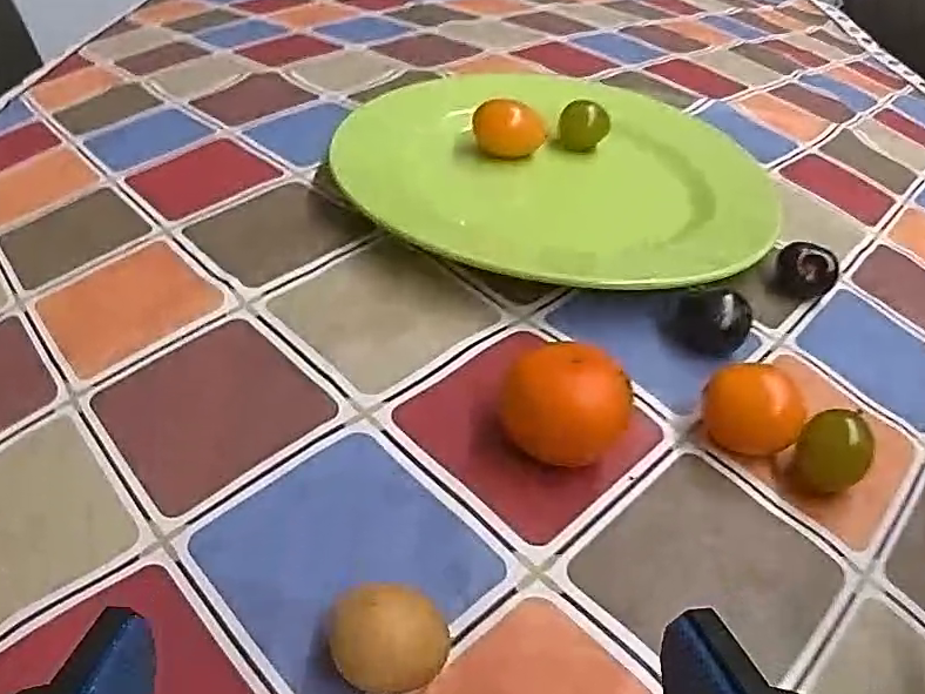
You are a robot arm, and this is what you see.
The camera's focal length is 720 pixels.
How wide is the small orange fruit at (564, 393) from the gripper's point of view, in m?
approx. 0.037 m

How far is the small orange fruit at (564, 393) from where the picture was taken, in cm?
approx. 19.5 cm

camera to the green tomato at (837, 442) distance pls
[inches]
approx. 7.7 in

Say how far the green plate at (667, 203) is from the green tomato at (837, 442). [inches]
approx. 6.6 in

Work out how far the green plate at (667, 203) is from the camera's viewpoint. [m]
approx. 0.319 m

